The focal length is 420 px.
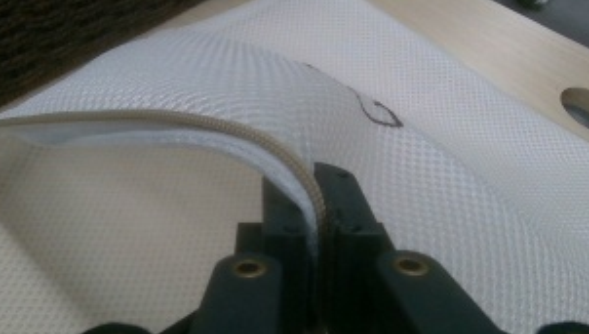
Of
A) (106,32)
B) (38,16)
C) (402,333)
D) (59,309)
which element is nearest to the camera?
(402,333)

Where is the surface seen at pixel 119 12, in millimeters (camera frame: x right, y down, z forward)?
(-112, -99, 265)

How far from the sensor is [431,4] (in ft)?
1.255

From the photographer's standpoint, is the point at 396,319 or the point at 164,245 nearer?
the point at 396,319

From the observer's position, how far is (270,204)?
92 millimetres

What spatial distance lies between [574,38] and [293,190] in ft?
6.261

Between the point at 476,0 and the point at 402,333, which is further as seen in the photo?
the point at 476,0

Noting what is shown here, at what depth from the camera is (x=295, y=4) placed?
13.49 inches

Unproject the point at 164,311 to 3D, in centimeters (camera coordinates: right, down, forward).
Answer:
(-5.6, 6.2, 17.6)

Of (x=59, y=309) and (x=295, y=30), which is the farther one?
(x=295, y=30)

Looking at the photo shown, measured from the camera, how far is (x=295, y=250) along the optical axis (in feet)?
0.263

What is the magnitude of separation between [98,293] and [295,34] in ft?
0.750

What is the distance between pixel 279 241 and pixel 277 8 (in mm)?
293

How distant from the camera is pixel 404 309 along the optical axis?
6.2 cm

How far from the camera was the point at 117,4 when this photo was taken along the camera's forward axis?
0.260m

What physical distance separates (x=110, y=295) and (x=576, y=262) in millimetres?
238

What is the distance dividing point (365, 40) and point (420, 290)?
290mm

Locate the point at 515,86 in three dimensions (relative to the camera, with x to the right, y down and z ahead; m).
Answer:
(0.167, -0.060, 0.331)

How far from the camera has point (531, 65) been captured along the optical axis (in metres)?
0.352

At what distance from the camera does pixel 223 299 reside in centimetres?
6.2

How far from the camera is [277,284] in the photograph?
67 millimetres

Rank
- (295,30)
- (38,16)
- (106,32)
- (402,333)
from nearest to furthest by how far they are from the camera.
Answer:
(402,333)
(38,16)
(106,32)
(295,30)

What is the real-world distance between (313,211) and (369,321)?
0.086 feet
